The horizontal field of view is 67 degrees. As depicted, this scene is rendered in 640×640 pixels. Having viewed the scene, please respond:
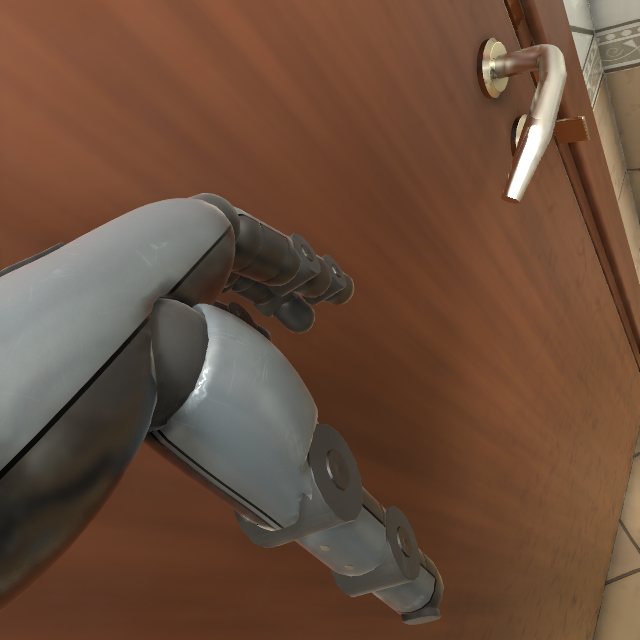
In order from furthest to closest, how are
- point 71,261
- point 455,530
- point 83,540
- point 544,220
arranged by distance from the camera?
point 544,220, point 455,530, point 83,540, point 71,261

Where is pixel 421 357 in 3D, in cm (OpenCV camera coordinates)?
(8.1, 3.0, 38.3)

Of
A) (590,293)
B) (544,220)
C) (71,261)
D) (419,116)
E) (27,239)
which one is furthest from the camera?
(590,293)

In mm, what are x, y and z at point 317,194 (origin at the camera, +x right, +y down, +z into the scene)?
(-1, -73, 279)

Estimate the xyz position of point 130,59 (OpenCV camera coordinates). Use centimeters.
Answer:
(-7.6, -10.5, 19.4)

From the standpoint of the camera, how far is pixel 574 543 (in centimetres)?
80.3

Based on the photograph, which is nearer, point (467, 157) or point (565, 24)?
point (467, 157)

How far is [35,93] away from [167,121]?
0.168 feet

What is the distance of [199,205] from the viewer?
0.12 meters

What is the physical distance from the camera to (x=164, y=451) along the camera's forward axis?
0.293 ft

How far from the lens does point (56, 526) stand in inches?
2.45

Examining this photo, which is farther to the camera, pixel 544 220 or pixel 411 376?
pixel 544 220

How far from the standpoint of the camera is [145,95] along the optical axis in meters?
0.20

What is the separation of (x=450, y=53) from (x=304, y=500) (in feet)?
1.21

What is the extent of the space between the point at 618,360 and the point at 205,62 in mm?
912

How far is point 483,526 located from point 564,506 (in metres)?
0.30

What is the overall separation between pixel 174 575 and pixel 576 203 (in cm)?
60.9

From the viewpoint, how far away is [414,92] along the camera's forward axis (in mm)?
335

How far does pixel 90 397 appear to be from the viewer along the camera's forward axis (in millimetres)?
65

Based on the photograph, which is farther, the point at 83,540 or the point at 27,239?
the point at 83,540

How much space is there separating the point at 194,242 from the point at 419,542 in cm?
39.1

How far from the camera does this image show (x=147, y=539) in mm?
225

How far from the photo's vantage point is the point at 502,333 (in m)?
0.49
